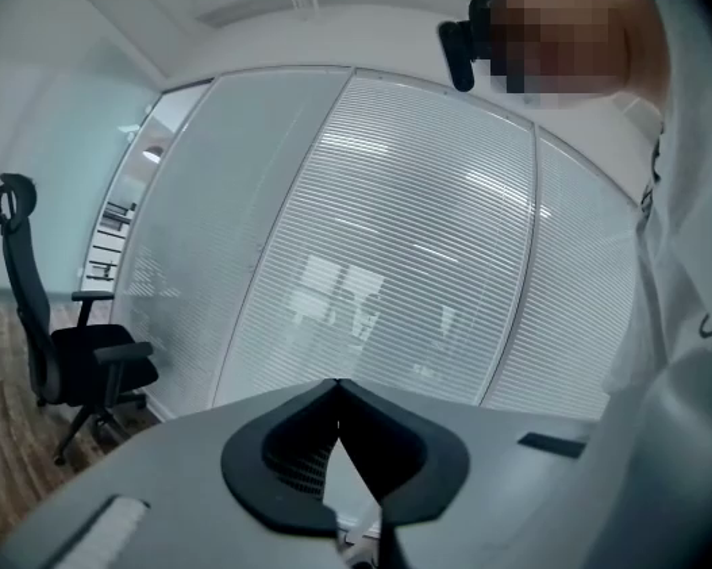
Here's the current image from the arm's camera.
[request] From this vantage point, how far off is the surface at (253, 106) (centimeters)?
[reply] Approx. 92.4 cm.
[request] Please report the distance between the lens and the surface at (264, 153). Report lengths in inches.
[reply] Approx. 34.7 in.
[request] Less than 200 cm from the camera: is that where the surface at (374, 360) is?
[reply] Yes.
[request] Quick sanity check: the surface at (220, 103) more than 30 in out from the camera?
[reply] Yes.
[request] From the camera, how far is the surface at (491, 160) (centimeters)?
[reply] Approx. 81.0 cm.
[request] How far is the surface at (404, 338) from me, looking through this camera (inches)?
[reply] Approx. 30.3 in.
